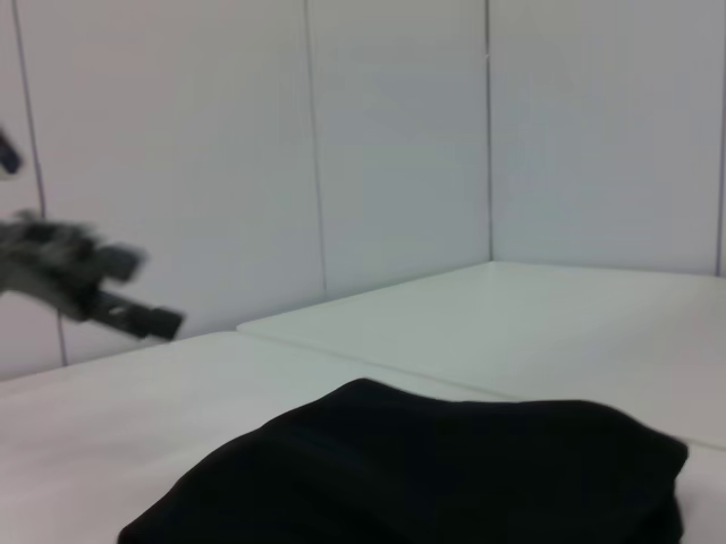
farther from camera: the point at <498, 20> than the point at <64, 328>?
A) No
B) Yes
B
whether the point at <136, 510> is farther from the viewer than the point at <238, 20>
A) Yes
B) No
B
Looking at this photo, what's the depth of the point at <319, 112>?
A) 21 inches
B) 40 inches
B
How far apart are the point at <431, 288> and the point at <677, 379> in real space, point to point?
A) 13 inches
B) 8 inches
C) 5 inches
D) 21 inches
D
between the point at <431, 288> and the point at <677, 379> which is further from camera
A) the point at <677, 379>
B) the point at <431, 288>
B
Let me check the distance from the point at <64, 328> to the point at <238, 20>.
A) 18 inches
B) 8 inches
A
